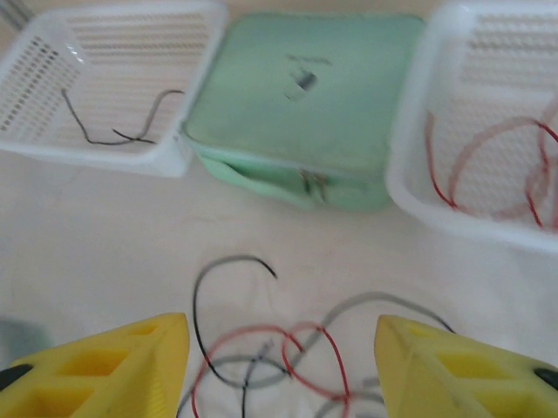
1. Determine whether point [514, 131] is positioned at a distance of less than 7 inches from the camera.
No.
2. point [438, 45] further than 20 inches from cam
No.
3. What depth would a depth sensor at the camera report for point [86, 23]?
Approx. 21.2 inches.
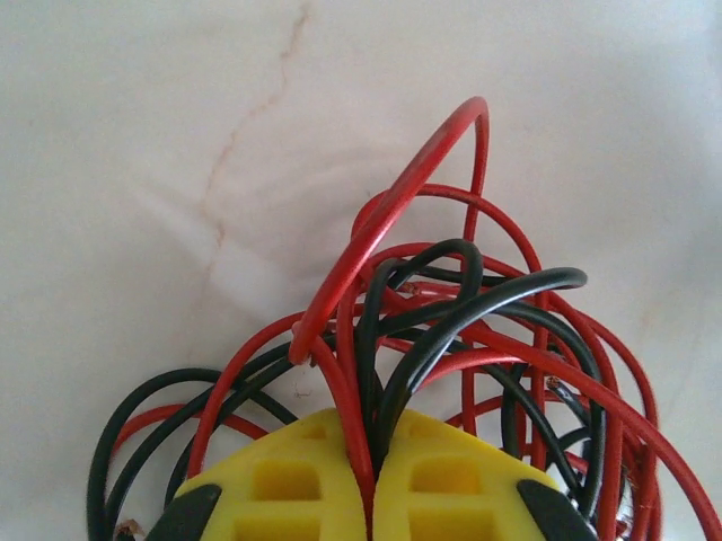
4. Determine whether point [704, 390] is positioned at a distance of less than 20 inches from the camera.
Yes.
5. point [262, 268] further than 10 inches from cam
No.
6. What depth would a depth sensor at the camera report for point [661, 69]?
Approx. 6.9 inches.
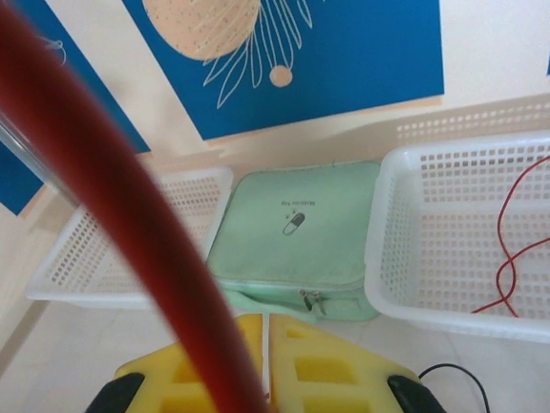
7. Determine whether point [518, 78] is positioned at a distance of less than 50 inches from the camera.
Yes.
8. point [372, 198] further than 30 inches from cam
No.
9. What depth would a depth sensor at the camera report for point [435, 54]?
Approx. 20.2 inches.
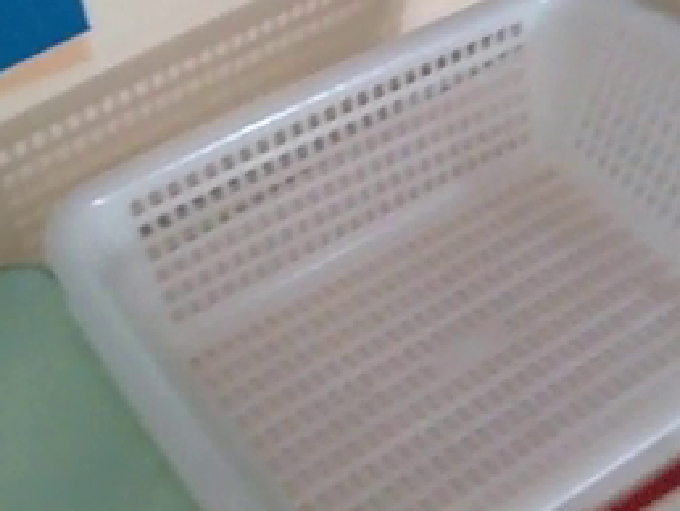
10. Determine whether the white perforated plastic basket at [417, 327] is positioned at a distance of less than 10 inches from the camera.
No.
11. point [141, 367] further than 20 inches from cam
No.
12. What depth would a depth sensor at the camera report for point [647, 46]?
Approx. 22.7 inches.
